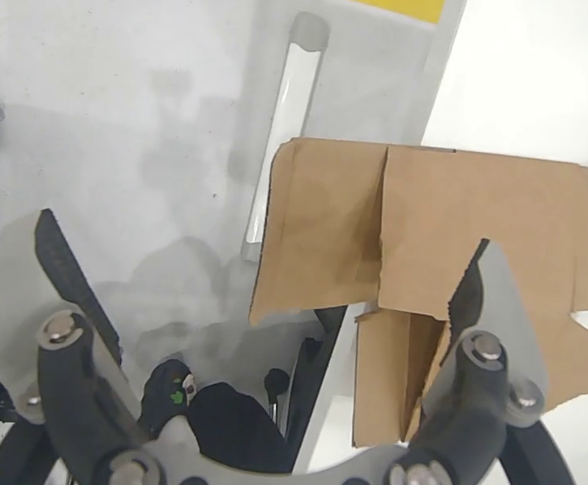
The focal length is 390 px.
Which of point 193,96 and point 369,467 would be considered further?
point 193,96

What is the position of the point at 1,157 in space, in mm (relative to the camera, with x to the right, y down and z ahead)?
(-521, -150, 649)

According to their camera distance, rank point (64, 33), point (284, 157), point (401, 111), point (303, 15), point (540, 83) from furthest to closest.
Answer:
point (401, 111) > point (303, 15) > point (64, 33) > point (540, 83) > point (284, 157)

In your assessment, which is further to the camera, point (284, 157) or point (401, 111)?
point (401, 111)

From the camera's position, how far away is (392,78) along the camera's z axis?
2.548 ft

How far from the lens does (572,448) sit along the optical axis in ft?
1.11

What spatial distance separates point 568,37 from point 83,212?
2.526 feet

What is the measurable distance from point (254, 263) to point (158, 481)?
814 mm

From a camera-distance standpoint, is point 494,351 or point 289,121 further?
point 289,121

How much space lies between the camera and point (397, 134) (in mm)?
826

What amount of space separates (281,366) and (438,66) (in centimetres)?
92.9

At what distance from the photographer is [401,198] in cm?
17.1

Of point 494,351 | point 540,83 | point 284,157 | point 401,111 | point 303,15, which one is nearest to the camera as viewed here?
point 494,351

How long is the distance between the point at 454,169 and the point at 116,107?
0.66 meters

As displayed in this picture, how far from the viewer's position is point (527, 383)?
87 mm

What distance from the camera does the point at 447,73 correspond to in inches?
6.23

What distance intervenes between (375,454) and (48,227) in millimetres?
100

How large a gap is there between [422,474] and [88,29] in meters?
0.77

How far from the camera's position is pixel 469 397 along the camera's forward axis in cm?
7.8

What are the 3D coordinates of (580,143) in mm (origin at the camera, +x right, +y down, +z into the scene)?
(135, -46, 181)

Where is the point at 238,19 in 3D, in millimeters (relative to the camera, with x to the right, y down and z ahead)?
(-99, -397, 662)

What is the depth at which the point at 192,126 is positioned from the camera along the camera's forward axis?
2.346ft

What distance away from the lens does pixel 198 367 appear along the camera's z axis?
935 mm
